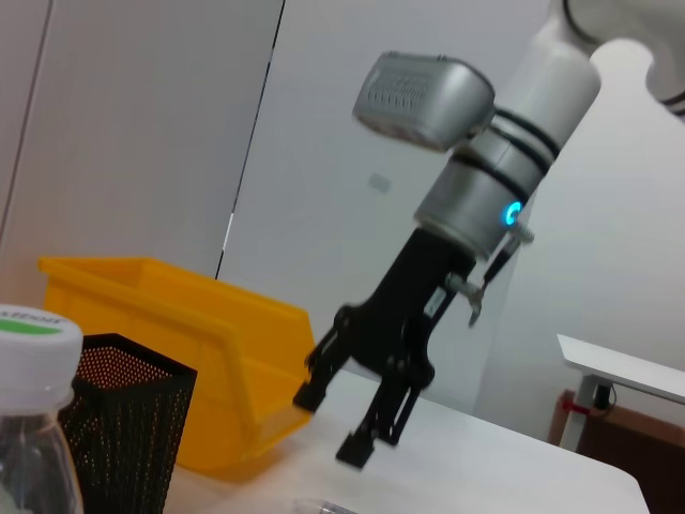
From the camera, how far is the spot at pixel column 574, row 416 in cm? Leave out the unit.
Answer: 207.2
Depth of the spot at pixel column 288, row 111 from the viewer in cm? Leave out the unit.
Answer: 89.6
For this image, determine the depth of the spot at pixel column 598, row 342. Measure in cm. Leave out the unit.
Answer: 254.9
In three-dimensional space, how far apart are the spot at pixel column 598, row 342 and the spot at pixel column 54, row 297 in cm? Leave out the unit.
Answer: 239.7
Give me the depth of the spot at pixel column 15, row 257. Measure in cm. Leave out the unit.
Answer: 55.9
